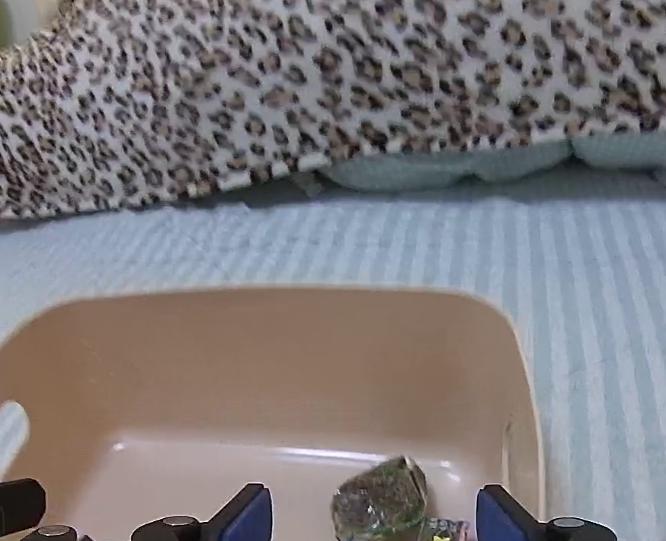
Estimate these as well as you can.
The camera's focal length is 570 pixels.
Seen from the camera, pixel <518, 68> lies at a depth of 53.9 cm.
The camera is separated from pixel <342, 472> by 32.8 cm.
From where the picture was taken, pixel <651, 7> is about 47.5 cm away.
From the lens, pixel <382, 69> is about 57.2 cm away.
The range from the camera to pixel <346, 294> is 30.2 cm.
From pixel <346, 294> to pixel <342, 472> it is 11.2 cm.
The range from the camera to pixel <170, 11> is 65.8 cm.
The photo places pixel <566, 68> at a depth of 52.7 cm.
